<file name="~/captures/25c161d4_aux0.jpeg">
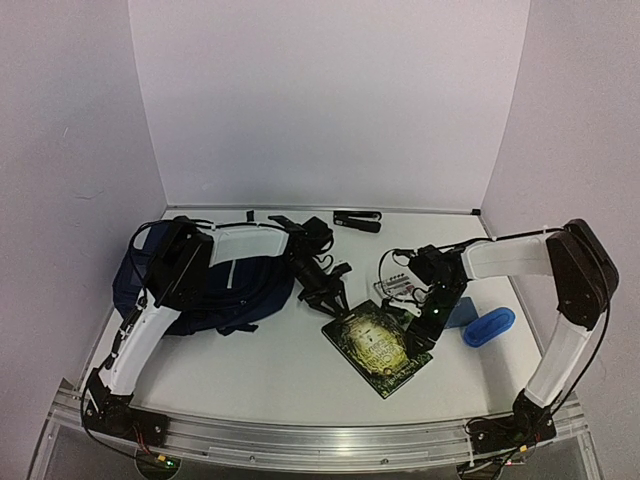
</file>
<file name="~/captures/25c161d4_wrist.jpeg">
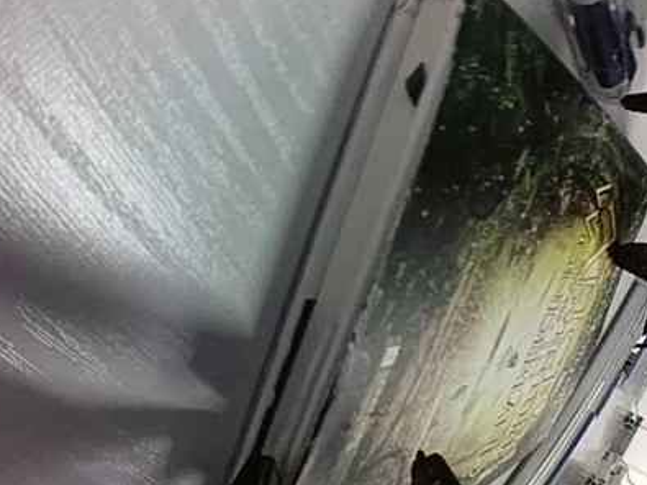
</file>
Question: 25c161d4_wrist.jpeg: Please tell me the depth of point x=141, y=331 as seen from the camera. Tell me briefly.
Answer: Estimated at 79 mm.

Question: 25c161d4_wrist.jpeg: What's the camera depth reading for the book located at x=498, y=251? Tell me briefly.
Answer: Estimated at 122 mm.

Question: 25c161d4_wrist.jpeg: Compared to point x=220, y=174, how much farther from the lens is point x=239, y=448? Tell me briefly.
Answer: Around 27 mm deeper.

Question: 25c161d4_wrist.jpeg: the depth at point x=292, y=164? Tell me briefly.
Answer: 86 mm.

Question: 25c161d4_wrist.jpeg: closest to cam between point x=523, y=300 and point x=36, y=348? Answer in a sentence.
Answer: Point x=36, y=348 is closer to the camera.

